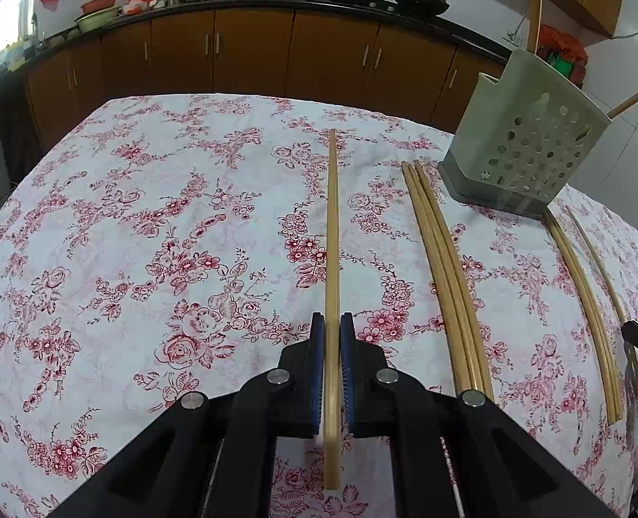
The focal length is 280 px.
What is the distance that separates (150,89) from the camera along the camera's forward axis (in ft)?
3.674

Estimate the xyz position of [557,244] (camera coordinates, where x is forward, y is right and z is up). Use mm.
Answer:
(211, 247, 13)

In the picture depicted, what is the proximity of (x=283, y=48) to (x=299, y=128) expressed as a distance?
3.724 ft

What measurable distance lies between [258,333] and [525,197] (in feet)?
0.847

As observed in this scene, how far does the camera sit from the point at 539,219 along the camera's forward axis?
230 millimetres

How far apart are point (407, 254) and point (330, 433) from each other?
0.115 m

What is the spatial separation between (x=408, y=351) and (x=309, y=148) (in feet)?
0.596

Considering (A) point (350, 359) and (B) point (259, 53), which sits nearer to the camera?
(A) point (350, 359)

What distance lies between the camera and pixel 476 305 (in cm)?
15.2

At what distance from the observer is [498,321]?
14.6 centimetres

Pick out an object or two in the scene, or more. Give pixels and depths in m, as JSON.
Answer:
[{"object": "floral tablecloth", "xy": [151, 230], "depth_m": 0.151}, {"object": "single bamboo chopstick", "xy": [331, 248], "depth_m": 0.156}]

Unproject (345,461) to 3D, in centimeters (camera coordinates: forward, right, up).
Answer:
(9.4, 1.0, -8.6)

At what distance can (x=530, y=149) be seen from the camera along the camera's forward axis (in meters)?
0.167

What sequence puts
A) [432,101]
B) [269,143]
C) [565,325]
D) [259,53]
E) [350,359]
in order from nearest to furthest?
[350,359] → [565,325] → [269,143] → [259,53] → [432,101]

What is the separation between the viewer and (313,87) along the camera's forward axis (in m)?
1.162

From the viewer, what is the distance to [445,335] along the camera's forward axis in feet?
0.450

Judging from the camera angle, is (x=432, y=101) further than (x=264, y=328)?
Yes

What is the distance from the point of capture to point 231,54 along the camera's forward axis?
1.016 meters
